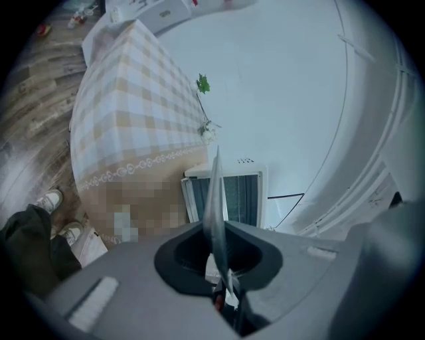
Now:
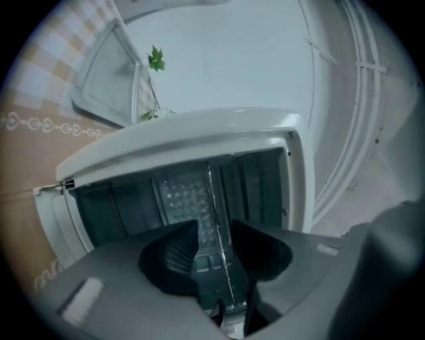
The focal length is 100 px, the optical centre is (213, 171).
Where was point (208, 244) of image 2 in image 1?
[231, 210]
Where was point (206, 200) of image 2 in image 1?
[234, 184]
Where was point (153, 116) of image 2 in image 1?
[205, 129]
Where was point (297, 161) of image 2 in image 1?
[260, 179]
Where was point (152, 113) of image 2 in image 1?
[204, 127]
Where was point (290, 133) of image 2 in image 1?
[259, 171]
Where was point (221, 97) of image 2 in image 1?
[253, 104]
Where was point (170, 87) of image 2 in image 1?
[212, 96]
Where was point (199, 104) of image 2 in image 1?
[235, 110]
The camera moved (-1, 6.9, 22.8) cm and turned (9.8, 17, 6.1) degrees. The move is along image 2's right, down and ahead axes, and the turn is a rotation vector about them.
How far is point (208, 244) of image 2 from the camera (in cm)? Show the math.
Match in image 1: (231, 210)
Lens distortion: too large to triangulate
Depth ~ 30.2 cm
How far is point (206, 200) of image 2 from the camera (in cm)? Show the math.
Match in image 1: (234, 184)
Lens distortion: small
Corrected for the turn = (234, 184) rotated by (-9.8, -17, -6.1) degrees = (206, 201)
Shift in y = 201 - 200 = 1 px, too small to triangulate
Depth ~ 30.3 cm
